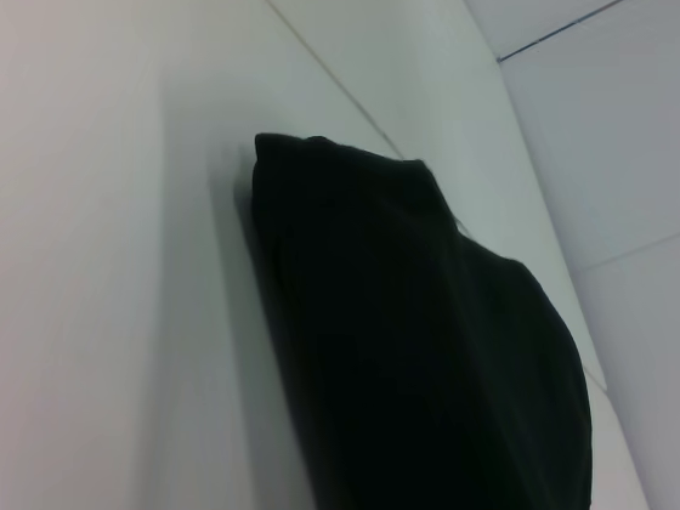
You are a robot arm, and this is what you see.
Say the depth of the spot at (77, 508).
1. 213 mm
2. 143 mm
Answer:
2
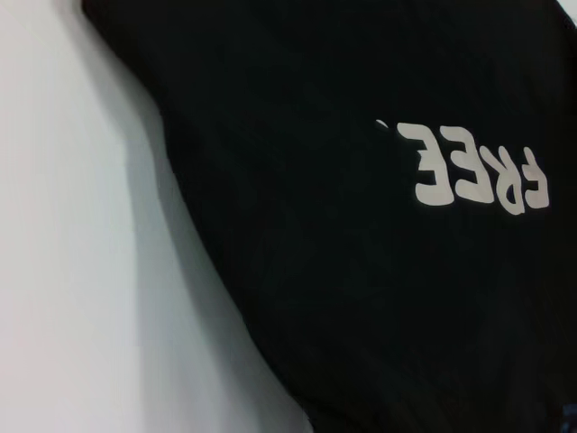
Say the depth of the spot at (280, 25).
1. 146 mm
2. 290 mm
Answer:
2
